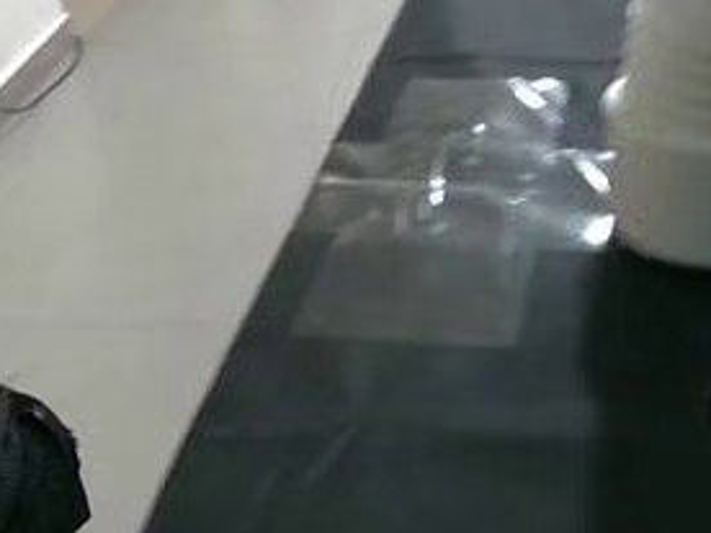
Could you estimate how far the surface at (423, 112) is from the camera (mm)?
I'd say 349 mm.
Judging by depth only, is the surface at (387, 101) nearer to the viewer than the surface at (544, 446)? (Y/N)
N
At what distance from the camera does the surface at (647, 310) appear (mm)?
Its depth is about 248 mm.
